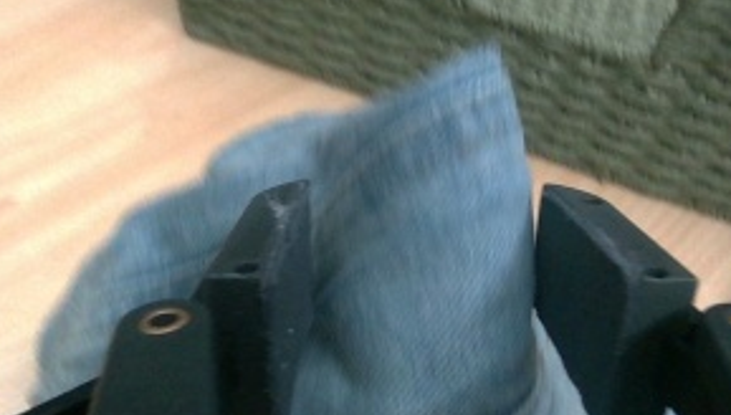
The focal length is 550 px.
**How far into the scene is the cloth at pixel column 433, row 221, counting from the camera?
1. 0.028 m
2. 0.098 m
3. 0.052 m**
2

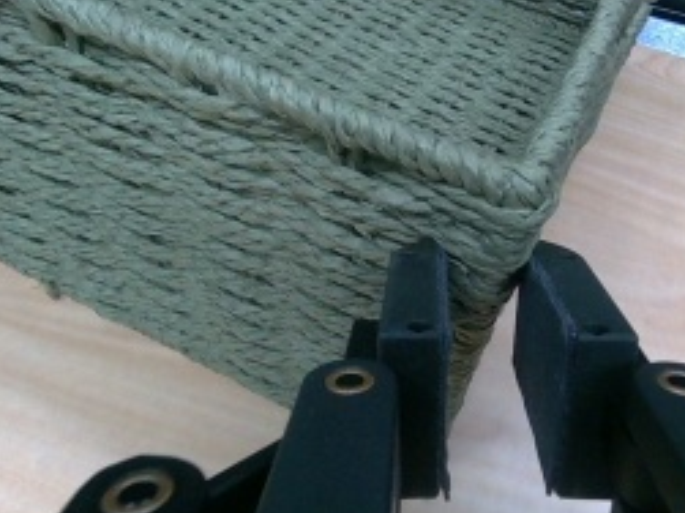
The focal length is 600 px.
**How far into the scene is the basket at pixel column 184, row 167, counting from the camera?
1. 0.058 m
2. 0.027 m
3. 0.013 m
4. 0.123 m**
4

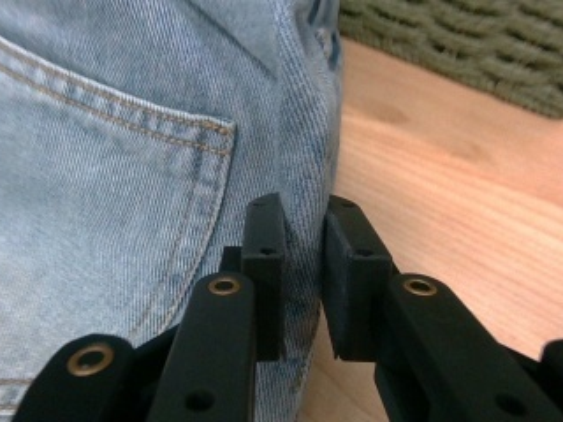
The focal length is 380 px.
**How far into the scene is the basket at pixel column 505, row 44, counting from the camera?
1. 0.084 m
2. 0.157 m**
2

